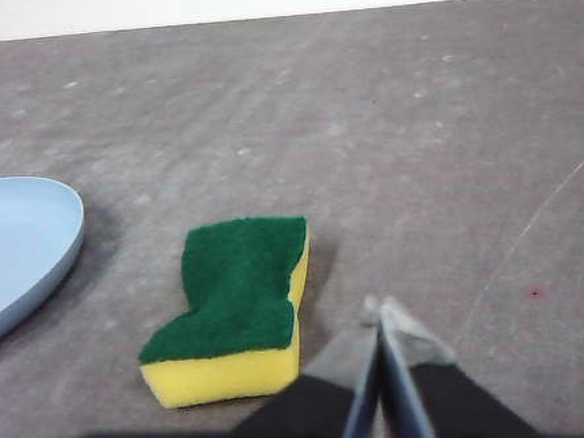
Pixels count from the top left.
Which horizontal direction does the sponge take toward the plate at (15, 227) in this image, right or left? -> left
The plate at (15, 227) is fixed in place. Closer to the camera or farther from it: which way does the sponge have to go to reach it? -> farther
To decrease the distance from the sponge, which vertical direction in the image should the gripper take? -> down
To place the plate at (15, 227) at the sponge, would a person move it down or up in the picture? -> down
